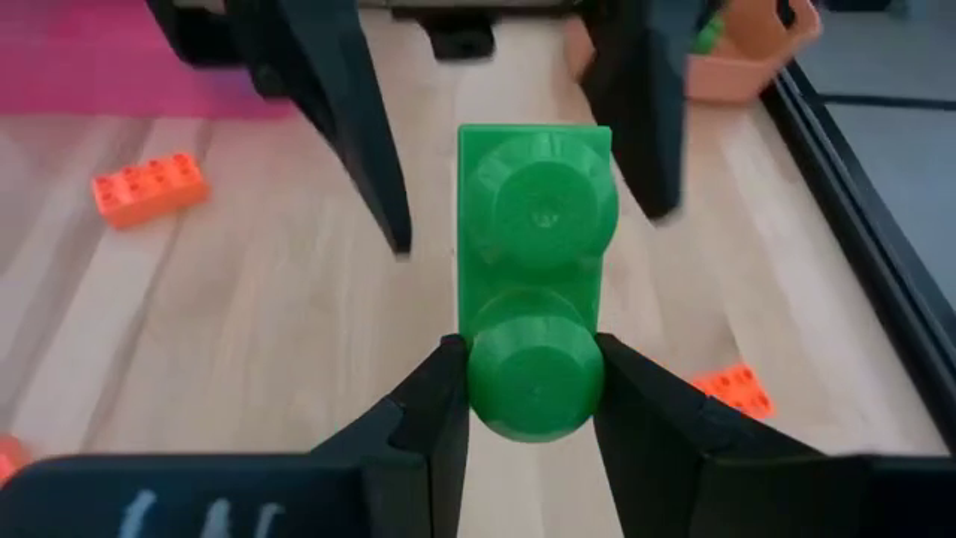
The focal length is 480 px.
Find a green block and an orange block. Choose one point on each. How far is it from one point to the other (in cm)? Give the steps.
Green block: pixel (535, 180), depth ≈ 8.4 cm
Orange block: pixel (141, 193), depth ≈ 31.2 cm
Difference across the image ≈ 23.4 cm
Depth difference = 31.2 - 8.4 = 22.8 cm
Distance = √(difference across the image² + depth difference²) = √(23.4² + 22.8²) = 32.7 cm
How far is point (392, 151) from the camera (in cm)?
11.3
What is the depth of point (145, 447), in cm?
24.9
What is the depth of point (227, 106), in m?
0.37
